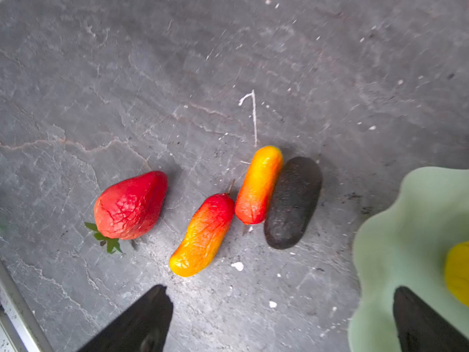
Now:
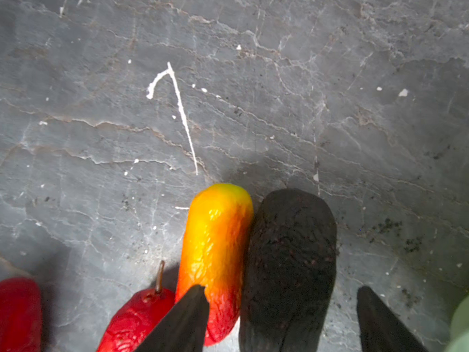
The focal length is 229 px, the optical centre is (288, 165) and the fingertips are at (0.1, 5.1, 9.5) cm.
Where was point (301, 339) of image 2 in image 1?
[296, 219]
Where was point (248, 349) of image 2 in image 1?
[269, 221]
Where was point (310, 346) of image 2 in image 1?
[300, 227]
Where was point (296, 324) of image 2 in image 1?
[295, 212]
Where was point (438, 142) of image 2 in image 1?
[389, 157]
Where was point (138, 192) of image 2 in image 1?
[223, 149]
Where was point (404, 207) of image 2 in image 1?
[364, 188]
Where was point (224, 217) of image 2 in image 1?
[270, 161]
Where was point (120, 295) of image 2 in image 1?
[202, 200]
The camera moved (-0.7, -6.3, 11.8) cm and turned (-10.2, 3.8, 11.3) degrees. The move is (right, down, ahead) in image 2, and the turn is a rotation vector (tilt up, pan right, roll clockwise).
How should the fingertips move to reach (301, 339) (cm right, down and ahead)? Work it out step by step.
Same point in image 1: (296, 219)
Lens distortion: small
Corrected for the turn = (296, 219) rotated by (10.2, -3.8, -11.3) degrees = (287, 176)
Disparity in y = 176 − 339 = -163 px
Pixels from centre = 176 − 165 = 11 px
Depth = (focal length × move down − pixels from centre × move ahead) ÷ disparity = (229 × (-6.3) − 11 × 11.8) ÷ (-163) = (-1442.7 − 129.8) ÷ (-163) = -1572.5 ÷ (-163) = 9.6 cm
Right of the camera ≈ 0.6 cm
Down from the camera ≈ 6.8 cm
From the fingertips = (right, down, depth) − fingertips = (0.6, 6.8, 9.6) − (0.1, 5.1, 9.5) = (0.5, 1.7, 0.1) cm
Between the fingers? maybe
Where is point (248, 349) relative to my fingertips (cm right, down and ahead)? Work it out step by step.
Same point in image 1: (269, 221)
Lens distortion: small
Corrected for the turn = (269, 221) rotated by (10.2, -3.8, -11.3) degrees = (262, 184)
Disparity in y = 184 − 349 = -165 px
Pixels from centre = 184 − 165 = 19 px
Depth = (focal length × move down − pixels from centre × move ahead) ÷ disparity = (229 × (-6.3) − 19 × 11.8) ÷ (-165) = (-1442.7 − 224.2) ÷ (-165) = -1666.9 ÷ (-165) = 10.1 cm
Right of the camera ≈ -1.8 cm
Down from the camera ≈ 7.6 cm
From the fingertips = (right, down, depth) − fingertips = (-1.8, 7.6, 10.1) − (0.1, 5.1, 9.5) = (-1.9, 2.5, 0.6) cm
Between the fingers? no
